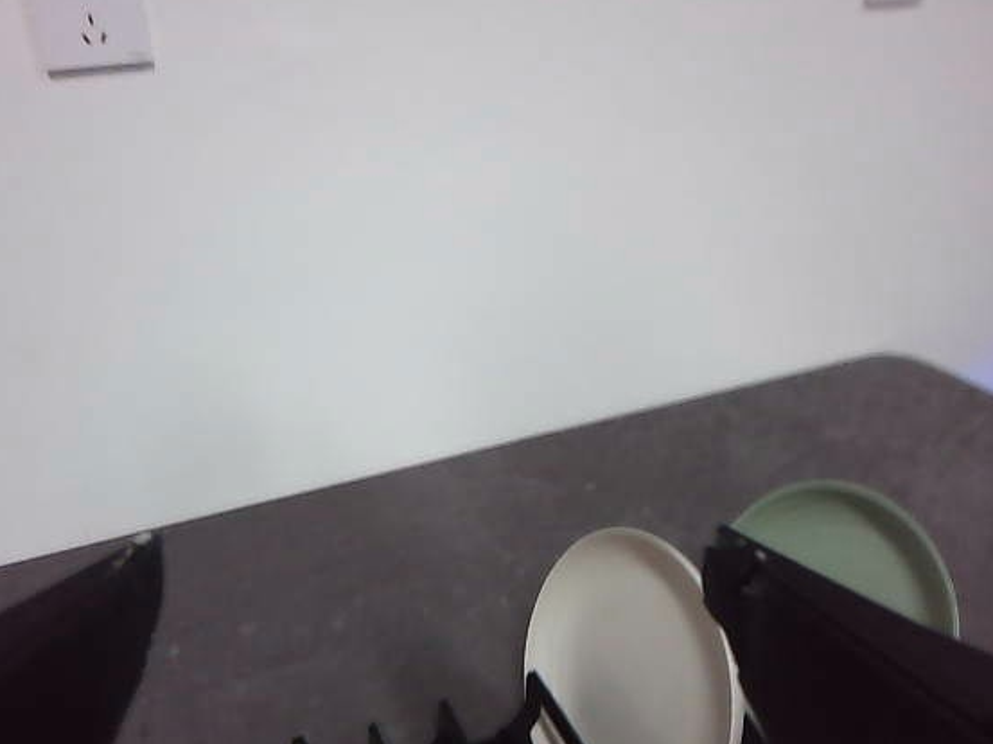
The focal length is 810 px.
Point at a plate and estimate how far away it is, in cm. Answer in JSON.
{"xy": [837, 527], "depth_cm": 60.2}
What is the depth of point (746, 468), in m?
0.918
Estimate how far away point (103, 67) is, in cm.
68.3
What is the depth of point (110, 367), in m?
0.796
